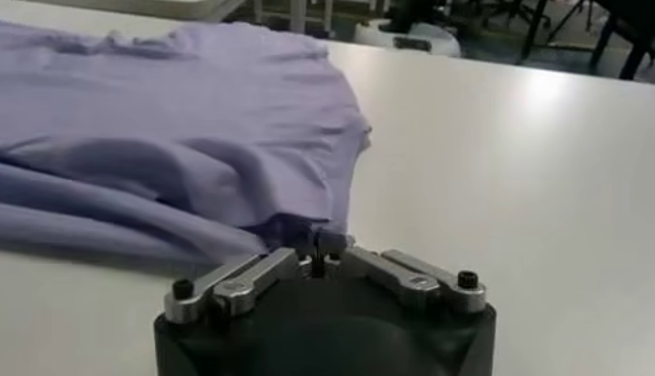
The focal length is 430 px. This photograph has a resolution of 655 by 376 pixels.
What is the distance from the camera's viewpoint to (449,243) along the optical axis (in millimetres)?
257

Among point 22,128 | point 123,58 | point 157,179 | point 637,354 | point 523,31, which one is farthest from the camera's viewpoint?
point 523,31

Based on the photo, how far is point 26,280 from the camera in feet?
0.699

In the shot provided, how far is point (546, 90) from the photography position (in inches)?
17.61

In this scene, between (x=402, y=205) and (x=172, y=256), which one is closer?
(x=172, y=256)

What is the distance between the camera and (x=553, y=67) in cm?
276.0

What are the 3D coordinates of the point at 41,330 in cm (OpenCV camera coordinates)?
(-12.8, 6.4, 19.3)

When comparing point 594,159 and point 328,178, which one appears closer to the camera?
point 328,178

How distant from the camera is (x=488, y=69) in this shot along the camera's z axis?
482 mm

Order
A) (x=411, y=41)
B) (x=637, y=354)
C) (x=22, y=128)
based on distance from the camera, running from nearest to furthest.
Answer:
(x=637, y=354) < (x=22, y=128) < (x=411, y=41)

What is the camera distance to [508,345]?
0.205m

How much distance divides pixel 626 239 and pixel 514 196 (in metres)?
0.070

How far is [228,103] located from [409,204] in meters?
0.174

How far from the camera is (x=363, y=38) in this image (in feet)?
7.063

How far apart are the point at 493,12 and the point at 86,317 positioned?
12.683 feet

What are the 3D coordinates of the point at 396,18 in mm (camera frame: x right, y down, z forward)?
(355, -878, 2220)

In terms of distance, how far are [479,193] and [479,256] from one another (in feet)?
0.203

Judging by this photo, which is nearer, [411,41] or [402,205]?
[402,205]

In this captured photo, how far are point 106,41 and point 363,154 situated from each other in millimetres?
298

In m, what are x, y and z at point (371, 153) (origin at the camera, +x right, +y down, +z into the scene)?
(0.033, -0.026, 0.327)

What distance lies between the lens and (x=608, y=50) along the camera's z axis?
10.169ft

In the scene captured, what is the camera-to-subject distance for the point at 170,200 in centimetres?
26.1

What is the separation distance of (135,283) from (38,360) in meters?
0.049
